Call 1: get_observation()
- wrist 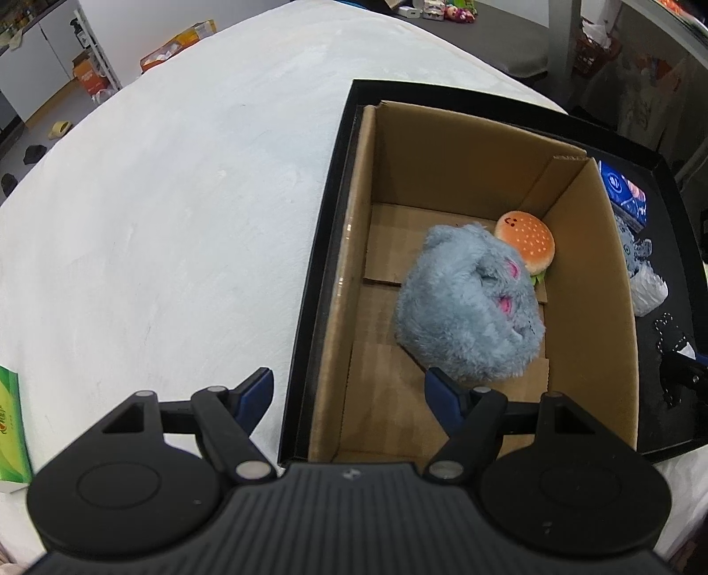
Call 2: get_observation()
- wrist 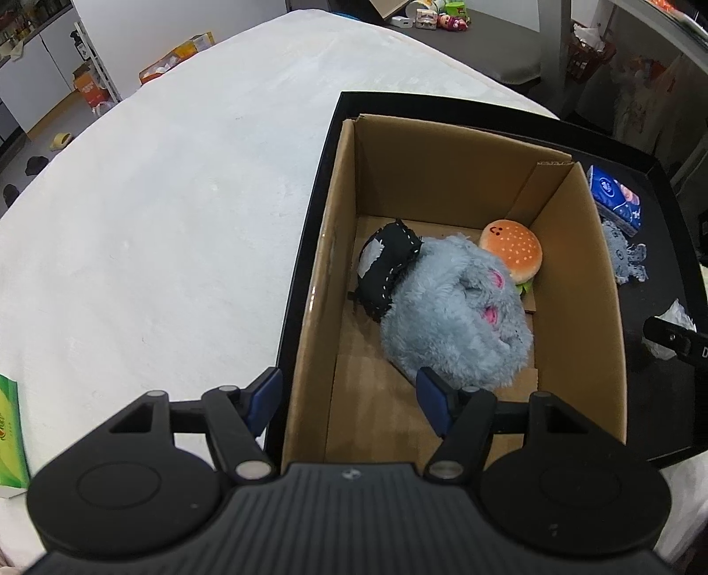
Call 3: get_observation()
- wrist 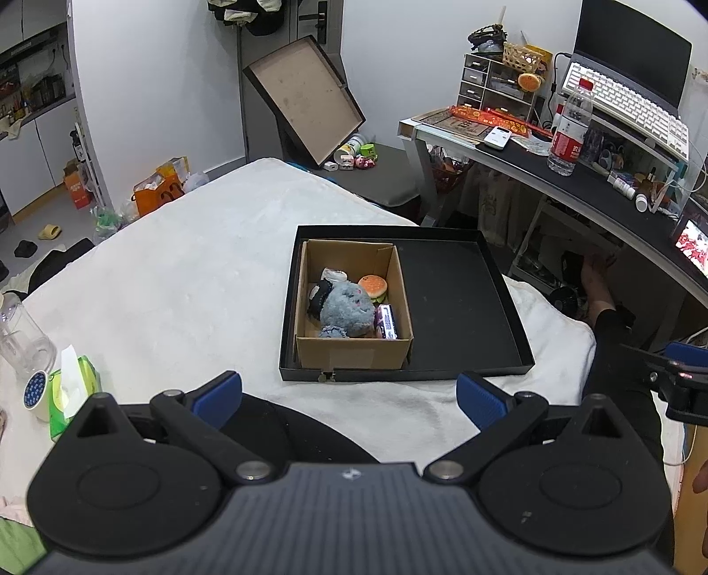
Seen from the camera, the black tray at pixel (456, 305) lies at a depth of 0.594 m.
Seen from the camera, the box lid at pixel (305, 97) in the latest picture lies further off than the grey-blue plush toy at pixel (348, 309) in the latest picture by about 0.479 m.
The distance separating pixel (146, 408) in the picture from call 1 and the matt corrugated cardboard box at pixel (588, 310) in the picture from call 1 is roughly 0.222 m.
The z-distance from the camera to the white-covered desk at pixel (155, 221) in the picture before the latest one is 0.283 m.
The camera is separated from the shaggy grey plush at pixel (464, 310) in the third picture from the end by 0.150 m.
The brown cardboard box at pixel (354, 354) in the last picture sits 0.431 m from the camera.
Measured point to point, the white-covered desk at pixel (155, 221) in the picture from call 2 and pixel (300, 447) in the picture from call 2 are 0.276 m apart.
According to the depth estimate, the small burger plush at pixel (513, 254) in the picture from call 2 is 0.198 m from the camera.
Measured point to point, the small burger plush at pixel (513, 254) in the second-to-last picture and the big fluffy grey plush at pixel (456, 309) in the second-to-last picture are 0.080 m apart.
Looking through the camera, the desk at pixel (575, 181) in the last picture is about 0.541 m away.
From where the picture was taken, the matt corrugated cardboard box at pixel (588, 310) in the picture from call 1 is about 0.162 m away.
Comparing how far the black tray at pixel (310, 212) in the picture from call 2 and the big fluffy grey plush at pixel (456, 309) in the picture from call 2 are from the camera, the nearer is the big fluffy grey plush.
